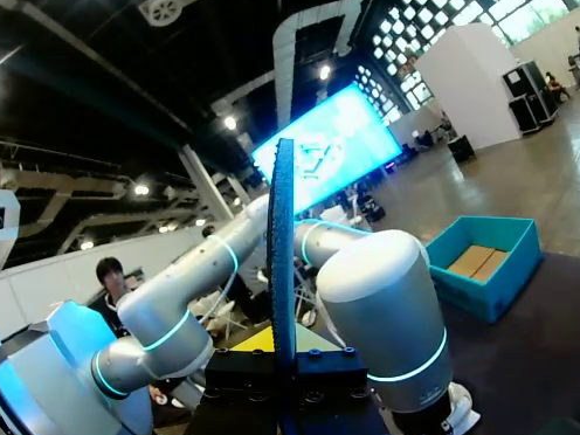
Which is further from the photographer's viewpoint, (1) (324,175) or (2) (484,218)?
(1) (324,175)

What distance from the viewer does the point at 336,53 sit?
5903 millimetres

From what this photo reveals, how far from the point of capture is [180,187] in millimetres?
6794

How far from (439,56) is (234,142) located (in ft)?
19.700

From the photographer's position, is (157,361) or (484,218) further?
(484,218)

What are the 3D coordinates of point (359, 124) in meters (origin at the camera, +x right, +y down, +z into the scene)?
(0.506, -0.685, 1.667)

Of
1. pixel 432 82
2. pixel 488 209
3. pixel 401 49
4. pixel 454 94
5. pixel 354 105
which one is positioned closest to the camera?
pixel 354 105

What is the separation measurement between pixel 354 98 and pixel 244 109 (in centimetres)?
566.2

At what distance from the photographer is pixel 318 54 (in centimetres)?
577.8

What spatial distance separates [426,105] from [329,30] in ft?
10.978

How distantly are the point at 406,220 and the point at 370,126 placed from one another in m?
2.701

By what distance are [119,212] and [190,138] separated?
110.66 inches

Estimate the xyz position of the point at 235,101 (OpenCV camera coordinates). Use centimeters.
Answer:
(-145.2, -317.2, 605.3)

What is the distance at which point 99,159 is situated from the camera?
4526mm

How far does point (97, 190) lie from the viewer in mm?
4772

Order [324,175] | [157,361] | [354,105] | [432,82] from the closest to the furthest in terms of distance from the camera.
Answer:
[157,361]
[354,105]
[324,175]
[432,82]

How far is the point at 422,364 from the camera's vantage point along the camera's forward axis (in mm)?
164

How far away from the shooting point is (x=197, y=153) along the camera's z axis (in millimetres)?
6608

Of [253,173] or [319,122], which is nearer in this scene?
[319,122]

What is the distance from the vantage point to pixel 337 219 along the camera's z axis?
306.0 centimetres

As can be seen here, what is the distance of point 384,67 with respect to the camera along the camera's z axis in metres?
6.228

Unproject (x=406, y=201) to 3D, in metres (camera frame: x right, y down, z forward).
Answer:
(2.374, -0.351, 4.650)

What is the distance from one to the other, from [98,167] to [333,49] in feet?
22.742
